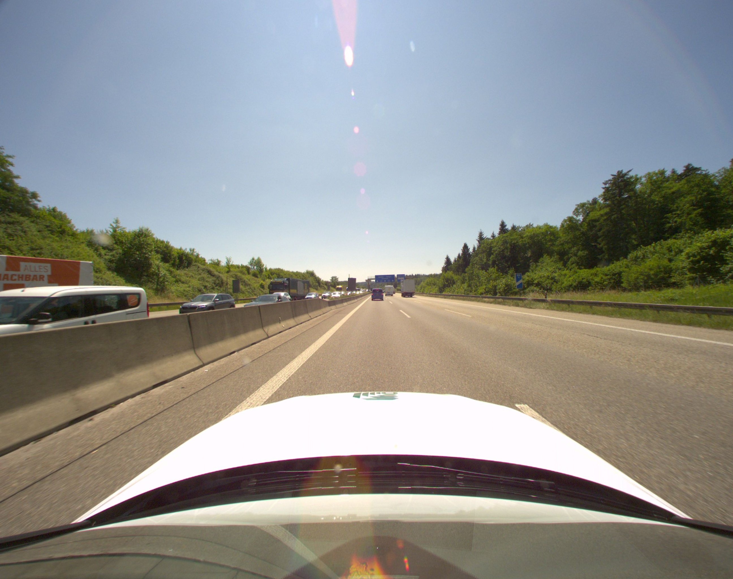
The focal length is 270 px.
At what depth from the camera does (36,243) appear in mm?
23340

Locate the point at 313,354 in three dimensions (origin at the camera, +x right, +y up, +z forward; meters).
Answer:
(-1.43, -1.61, 6.70)

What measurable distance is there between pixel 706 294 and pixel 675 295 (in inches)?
63.2

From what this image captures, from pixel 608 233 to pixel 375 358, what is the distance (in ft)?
239

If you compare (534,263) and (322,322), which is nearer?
(322,322)

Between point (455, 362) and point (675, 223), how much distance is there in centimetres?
7523

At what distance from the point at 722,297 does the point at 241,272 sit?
7170 cm

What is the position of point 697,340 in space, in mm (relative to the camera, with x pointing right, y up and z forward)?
(9399, -1491, 7910)

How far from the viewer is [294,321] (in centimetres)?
1268

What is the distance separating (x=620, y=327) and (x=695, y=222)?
214 ft

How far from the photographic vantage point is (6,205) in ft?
83.6

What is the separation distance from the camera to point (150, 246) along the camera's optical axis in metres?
34.3

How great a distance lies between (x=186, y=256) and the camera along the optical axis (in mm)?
45389

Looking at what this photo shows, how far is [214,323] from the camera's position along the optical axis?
6.72 m

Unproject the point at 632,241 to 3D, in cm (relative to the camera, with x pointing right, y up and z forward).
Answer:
(5936, 1032, 6247)

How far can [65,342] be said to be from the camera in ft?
11.4

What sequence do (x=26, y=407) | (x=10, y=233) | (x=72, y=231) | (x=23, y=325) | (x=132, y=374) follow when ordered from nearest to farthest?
(x=26, y=407) → (x=132, y=374) → (x=23, y=325) → (x=10, y=233) → (x=72, y=231)

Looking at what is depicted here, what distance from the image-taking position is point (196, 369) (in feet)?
18.2

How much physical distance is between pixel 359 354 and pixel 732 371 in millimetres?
6971

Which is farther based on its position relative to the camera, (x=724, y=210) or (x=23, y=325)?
(x=724, y=210)

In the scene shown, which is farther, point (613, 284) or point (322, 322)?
point (613, 284)

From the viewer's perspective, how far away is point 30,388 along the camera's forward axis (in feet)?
10.1

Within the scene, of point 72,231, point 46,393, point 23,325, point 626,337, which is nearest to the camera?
point 46,393
